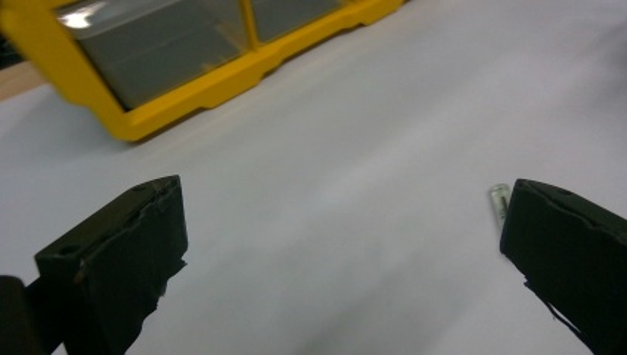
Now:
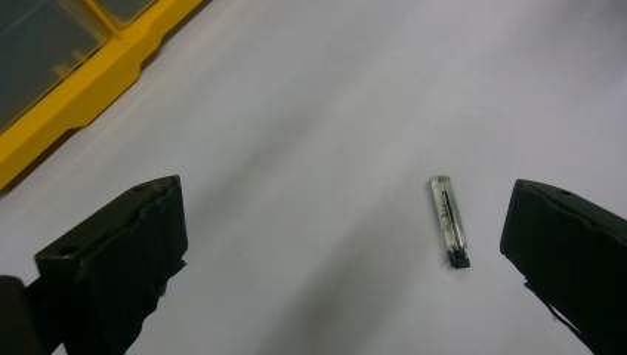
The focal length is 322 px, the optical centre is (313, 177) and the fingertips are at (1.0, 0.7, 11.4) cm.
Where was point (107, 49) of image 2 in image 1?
[244, 57]
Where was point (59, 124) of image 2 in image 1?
[194, 102]
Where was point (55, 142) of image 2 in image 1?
[188, 114]
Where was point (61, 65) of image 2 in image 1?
[208, 63]
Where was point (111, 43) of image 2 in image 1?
[249, 54]
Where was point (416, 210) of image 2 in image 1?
[477, 212]
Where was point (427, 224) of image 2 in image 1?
[486, 224]
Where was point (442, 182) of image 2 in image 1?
[502, 189]
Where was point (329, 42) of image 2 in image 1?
[412, 82]
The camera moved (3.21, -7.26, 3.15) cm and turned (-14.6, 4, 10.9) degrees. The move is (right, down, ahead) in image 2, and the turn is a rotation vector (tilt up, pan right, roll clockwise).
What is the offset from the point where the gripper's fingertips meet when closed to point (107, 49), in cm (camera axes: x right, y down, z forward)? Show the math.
Same point in image 1: (244, 57)
Lens distortion: small
Without the rotation = (244, 57) rotated by (14.6, -4, -10.9) degrees = (175, -31)
Shift in y = -31 - 49 = -80 px
Pixels from centre = -31 - 177 = -208 px
Depth = (focal length * move down - pixels from centre * move ahead) / shift = (322 * (-7.26) - (-208) * 3.15) / (-80) = (-2337.72 - (-655.2)) / (-80) = -1682.52 / (-80) = 21.0 cm
Right of the camera ≈ -13.6 cm
Down from the camera ≈ -8.5 cm
From the fingertips = (right, down, depth) - fingertips = (-13.6, -8.5, 21.0) - (1.0, 0.7, 11.4) = (-14.6, -9.2, 9.6) cm
Would closing now pinch that exact spot? no
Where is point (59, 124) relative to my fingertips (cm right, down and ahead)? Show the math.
Same point in image 1: (194, 102)
Lens distortion: small
Without the rotation = (194, 102) rotated by (14.6, -4, -10.9) degrees = (133, 35)
Shift in y = 35 - 124 = -89 px
Pixels from centre = 35 - 177 = -142 px
Depth = (focal length * move down - pixels from centre * move ahead) / shift = (322 * (-7.26) - (-142) * 3.15) / (-89) = (-2337.72 - (-447.3)) / (-89) = -1890.42 / (-89) = 21.2 cm
Right of the camera ≈ -16.9 cm
Down from the camera ≈ -3.5 cm
From the fingertips = (right, down, depth) - fingertips = (-16.9, -3.5, 21.2) - (1.0, 0.7, 11.4) = (-17.9, -4.2, 9.8) cm
Would closing now pinch that exact spot? no
